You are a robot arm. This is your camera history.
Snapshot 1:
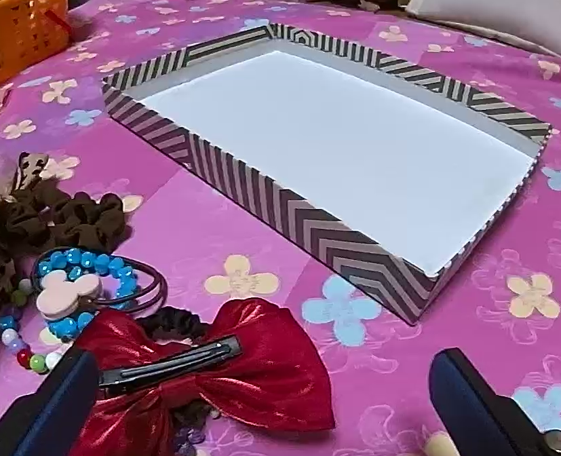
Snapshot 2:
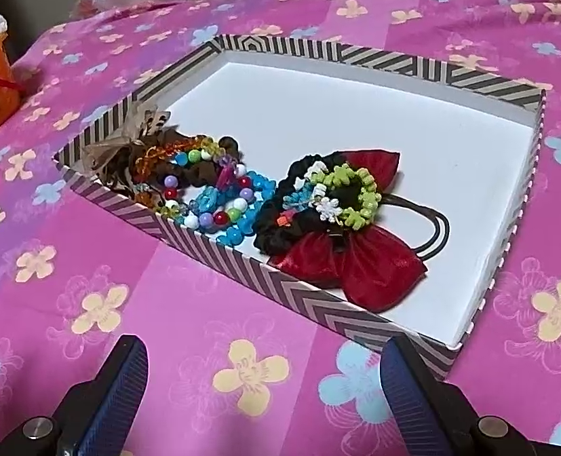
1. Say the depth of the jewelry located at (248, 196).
27.0 cm
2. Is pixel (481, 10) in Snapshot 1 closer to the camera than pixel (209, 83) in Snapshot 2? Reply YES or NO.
NO
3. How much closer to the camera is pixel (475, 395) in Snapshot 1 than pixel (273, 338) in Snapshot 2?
12.5 cm
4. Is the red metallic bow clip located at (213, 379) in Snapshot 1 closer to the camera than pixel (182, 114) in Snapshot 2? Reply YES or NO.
YES
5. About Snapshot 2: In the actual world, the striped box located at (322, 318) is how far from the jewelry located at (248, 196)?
10.5 cm
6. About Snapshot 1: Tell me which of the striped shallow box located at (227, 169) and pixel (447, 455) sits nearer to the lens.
Pixel (447, 455)
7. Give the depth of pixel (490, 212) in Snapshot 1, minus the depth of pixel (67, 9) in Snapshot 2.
-102.3 cm
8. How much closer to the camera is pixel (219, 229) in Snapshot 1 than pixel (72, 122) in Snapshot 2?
19.1 cm
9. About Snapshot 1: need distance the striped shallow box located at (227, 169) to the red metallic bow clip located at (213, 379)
14.1 cm
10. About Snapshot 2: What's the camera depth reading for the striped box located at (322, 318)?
19.8 cm
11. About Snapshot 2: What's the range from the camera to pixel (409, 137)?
29.5 cm
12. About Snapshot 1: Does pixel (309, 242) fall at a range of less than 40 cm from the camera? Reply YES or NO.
YES
